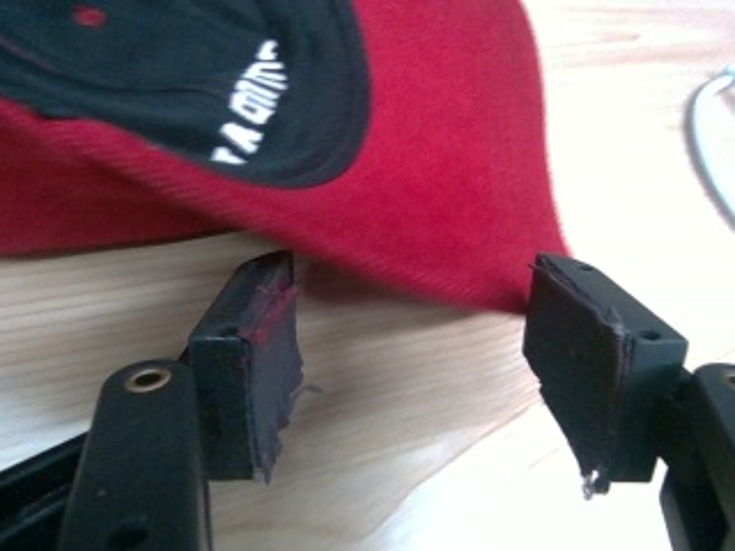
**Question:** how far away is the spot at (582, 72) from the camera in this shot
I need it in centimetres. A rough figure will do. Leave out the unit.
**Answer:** 23

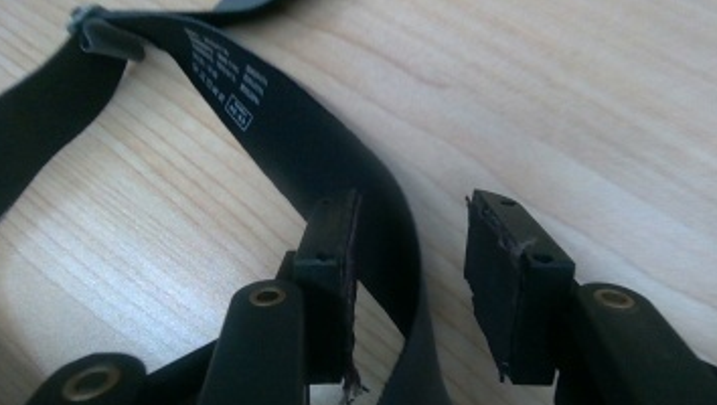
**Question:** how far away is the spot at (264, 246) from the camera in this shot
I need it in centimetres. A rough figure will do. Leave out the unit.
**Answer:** 13

